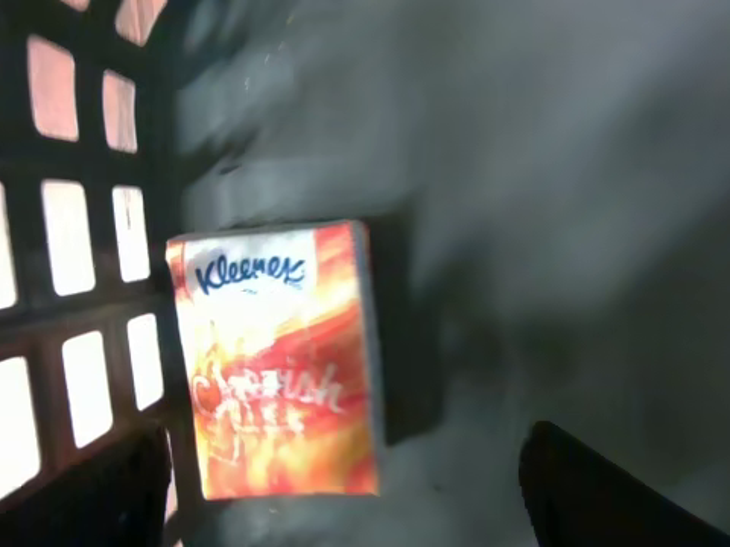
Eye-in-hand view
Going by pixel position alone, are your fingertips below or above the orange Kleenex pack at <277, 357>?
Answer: below
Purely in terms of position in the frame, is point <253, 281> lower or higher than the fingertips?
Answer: higher
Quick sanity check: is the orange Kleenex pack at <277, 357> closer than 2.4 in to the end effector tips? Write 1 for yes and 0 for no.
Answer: 1
